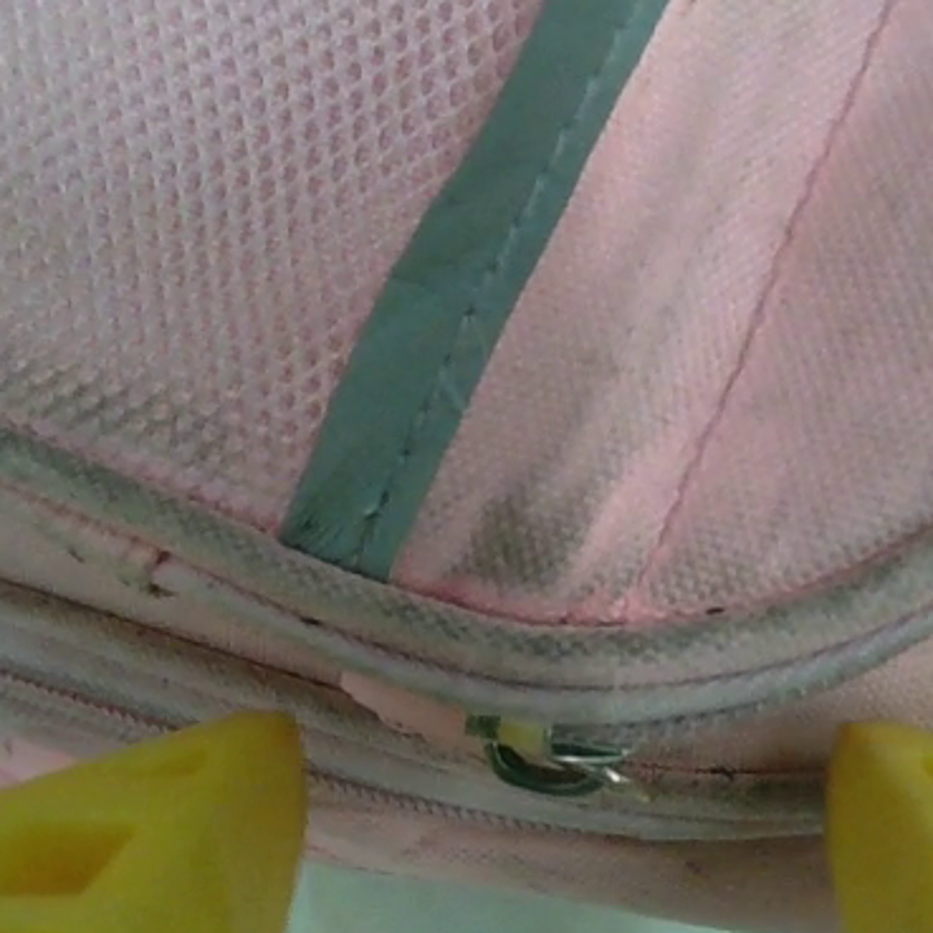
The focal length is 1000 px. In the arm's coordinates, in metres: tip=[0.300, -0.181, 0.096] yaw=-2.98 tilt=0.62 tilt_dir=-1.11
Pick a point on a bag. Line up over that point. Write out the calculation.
Bag: at (592, 297)
Where the gripper would land: (569, 766)
Offset right in the picture ≈ 0.007 m
Offset up in the picture ≈ 0.040 m
Picture right, in the arm's axes = (cos(yaw), sin(yaw)) = (cos(-2.98), sin(-2.98)) = (-0.987, -0.161)
Picture up, in the arm's axes = (-sin(yaw), cos(yaw)) = (0.161, -0.987)
Move = offset right · picture right + offset up · picture up = 0.007 · (-0.987, -0.161) + 0.040 · (0.161, -0.987) = (0.000, -0.041) m
New position = tip + move = (0.300, -0.181) + (0.000, -0.041) = (0.300, -0.222) m
Distance to move = √(0.000² + (-0.041)²) = 0.041 m
Already lined up (within 0.02 m)? 0.041 ≥ 0.02, so no
